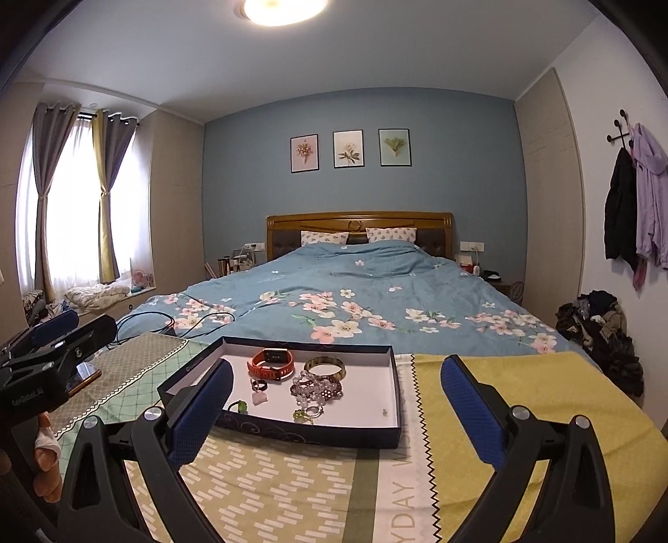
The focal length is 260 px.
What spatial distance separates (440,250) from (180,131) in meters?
3.104

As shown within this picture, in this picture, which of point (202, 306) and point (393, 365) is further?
point (202, 306)

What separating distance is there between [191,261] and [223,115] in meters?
1.851

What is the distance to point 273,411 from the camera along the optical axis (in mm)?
287

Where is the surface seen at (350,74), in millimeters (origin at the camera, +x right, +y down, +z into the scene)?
(139, -2046, 1813)

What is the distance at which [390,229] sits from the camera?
214.4 centimetres

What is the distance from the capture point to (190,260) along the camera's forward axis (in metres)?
2.640

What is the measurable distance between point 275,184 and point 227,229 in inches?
30.51

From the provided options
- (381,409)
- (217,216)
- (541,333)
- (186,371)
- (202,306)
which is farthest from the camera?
(217,216)

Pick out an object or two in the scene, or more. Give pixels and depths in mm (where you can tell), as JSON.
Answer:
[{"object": "bed", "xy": [355, 301], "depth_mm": 997}, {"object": "table", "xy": [292, 493], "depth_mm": 171}, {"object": "silvery ring", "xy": [316, 410]}]

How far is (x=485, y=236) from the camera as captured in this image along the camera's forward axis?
2.173 m

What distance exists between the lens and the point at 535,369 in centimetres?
31.1

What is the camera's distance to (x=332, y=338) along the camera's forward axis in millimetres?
638

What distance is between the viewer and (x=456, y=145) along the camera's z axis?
2028 millimetres

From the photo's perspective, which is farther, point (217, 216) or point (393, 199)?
point (217, 216)

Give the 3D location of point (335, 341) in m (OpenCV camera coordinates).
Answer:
(0.001, 0.129, 0.624)

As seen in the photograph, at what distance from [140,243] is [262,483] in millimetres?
2807

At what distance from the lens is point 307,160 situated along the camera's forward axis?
238.1 cm
